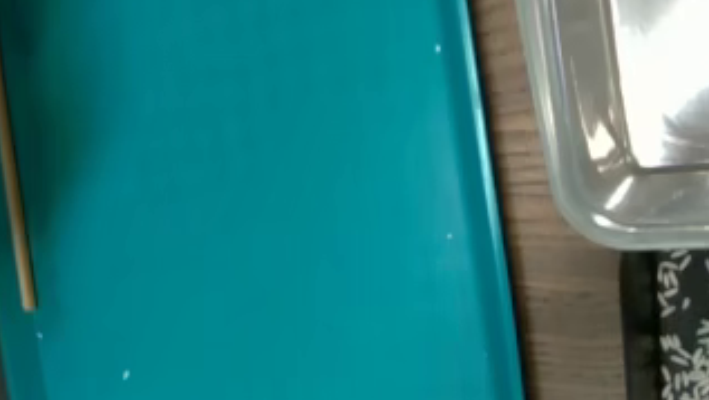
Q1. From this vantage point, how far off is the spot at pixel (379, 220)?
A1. About 33 cm

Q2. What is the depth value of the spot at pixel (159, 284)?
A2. About 38 cm

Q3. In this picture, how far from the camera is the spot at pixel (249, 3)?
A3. About 34 cm

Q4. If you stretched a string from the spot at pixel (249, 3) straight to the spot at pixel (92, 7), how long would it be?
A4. About 10 cm

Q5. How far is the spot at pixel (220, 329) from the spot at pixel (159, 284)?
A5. About 4 cm

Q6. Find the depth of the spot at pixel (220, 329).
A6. About 37 cm

